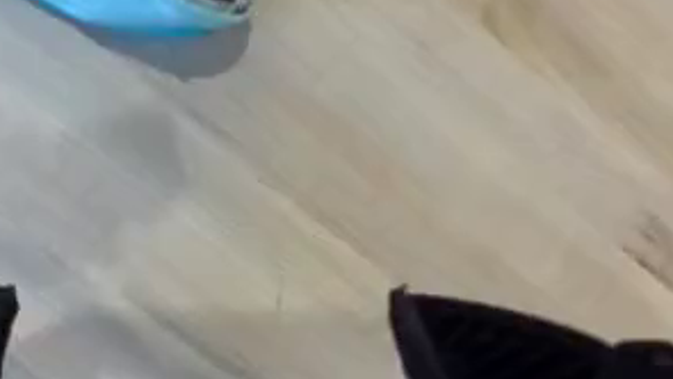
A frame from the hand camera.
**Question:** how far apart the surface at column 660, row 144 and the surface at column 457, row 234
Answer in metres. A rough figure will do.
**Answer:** My estimate is 0.13 m.

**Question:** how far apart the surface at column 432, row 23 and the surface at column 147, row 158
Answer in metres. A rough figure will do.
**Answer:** My estimate is 0.17 m.

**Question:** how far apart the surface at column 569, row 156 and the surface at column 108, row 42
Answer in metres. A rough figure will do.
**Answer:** My estimate is 0.25 m.

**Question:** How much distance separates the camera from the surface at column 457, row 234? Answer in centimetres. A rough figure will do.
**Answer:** Somewhere near 45 cm.

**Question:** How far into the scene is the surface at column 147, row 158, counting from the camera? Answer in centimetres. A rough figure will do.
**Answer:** Close to 41 cm.

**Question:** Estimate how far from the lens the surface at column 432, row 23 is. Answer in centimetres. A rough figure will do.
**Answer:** Close to 46 cm.

